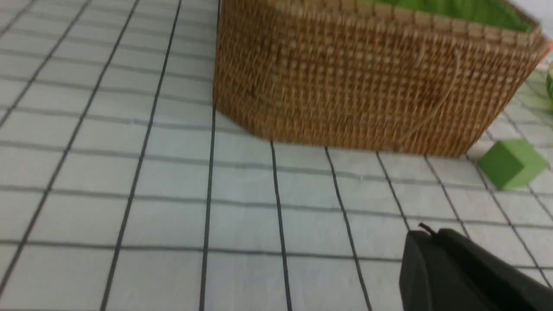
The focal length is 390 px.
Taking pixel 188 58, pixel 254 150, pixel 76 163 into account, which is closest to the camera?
pixel 76 163

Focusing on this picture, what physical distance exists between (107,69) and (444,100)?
311 millimetres

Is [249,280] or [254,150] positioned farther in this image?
[254,150]

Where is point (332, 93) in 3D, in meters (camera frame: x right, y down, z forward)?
(0.042, -0.052, 0.306)

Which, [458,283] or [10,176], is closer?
[458,283]

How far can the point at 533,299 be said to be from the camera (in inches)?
3.22

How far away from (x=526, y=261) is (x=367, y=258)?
0.139 meters

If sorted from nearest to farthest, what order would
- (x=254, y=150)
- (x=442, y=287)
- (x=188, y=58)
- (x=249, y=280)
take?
(x=442, y=287) → (x=249, y=280) → (x=254, y=150) → (x=188, y=58)

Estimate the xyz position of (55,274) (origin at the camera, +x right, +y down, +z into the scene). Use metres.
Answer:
(-0.123, 0.063, 0.215)

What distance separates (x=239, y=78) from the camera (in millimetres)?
314

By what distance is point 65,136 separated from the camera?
30.0 centimetres

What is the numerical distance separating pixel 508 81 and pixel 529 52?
2.7 centimetres

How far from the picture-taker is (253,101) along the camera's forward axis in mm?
316

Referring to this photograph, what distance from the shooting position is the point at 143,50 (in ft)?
1.393

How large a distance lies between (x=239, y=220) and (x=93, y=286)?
9.8 centimetres

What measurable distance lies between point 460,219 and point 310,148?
0.461 feet

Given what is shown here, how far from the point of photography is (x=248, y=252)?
255 millimetres

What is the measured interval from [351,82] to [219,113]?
12.8 cm

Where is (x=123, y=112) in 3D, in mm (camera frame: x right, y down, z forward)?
(-135, -42, 338)

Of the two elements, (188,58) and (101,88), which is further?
(188,58)

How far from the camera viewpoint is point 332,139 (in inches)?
13.83

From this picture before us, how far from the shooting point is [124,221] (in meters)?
0.252

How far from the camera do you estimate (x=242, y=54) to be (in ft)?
0.981
